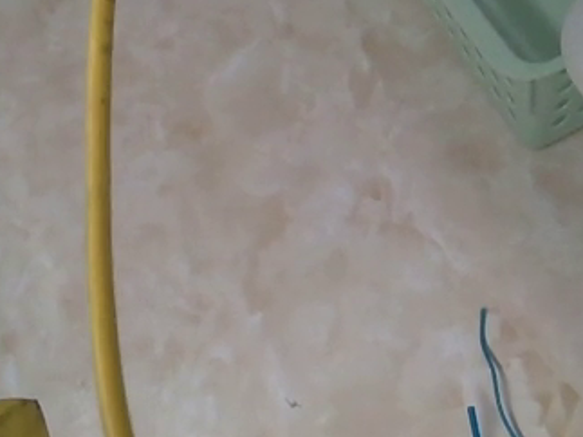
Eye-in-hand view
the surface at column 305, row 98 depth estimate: 393 millimeters.
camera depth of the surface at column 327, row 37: 407 millimeters.
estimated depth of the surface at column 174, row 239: 379 millimeters.
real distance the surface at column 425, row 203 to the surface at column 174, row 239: 131 millimeters.
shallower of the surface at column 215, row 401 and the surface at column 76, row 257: The surface at column 215, row 401.
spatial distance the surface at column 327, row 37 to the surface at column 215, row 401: 209 millimeters.
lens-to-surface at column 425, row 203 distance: 348 millimeters.
